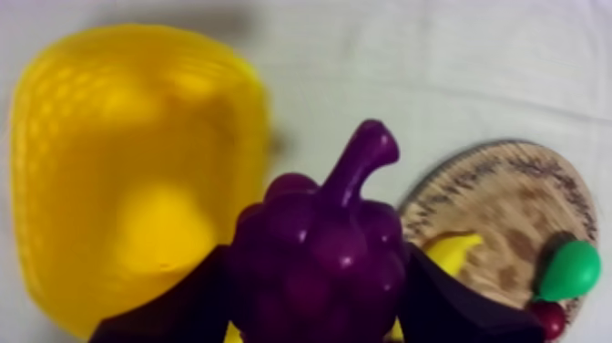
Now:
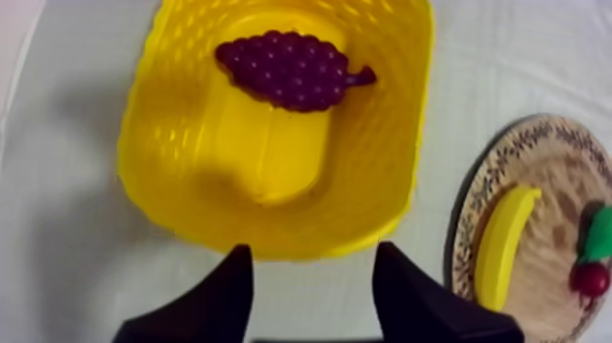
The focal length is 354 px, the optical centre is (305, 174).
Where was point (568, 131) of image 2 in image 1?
[525, 159]
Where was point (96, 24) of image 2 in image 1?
[4, 108]
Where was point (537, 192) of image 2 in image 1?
[475, 239]
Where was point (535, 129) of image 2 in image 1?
[474, 166]
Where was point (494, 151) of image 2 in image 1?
[415, 203]
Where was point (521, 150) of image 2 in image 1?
[454, 193]
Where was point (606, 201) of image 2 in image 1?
[575, 231]
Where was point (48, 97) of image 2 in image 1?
out of view
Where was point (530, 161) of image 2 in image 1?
[468, 203]
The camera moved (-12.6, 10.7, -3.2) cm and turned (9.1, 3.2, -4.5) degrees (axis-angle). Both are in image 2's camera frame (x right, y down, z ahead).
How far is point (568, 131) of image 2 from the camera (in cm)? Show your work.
In image 1: (525, 159)
Lens distortion: too large to triangulate
Depth ~ 35.4 cm
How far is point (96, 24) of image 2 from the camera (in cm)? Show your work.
In image 1: (4, 108)
Lens distortion: too large to triangulate
Depth ~ 31.2 cm
